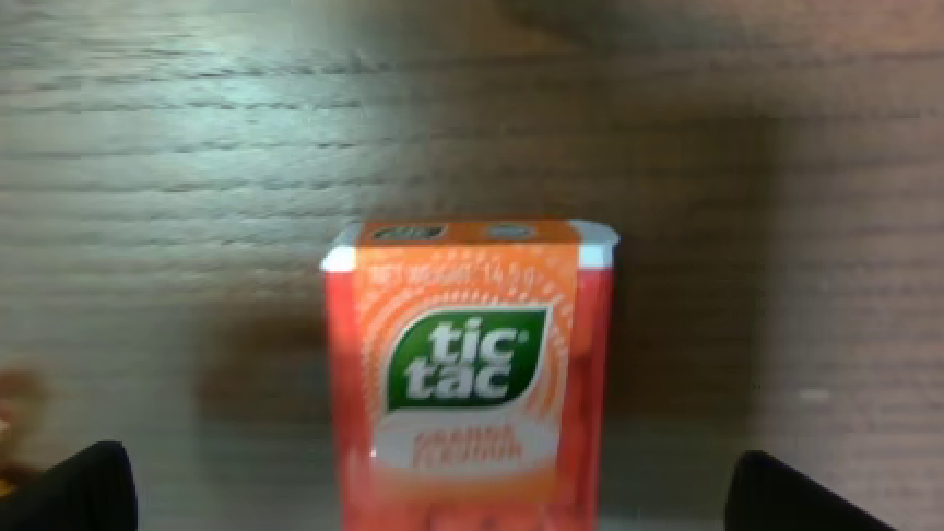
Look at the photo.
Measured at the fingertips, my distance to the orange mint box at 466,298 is 0.028 m.
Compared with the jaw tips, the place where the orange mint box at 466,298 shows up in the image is higher.
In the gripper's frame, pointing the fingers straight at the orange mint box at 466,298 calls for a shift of 0.006 m right and 0.026 m up.
